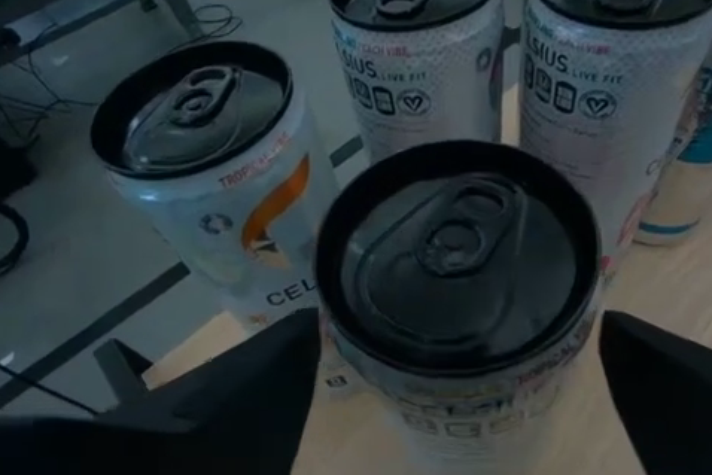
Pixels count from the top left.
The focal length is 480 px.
The move that takes the tool tip to the silver can at (615,34), in its own frame, is 4.0cm to the right, 6.7cm up and 4.5cm forward.
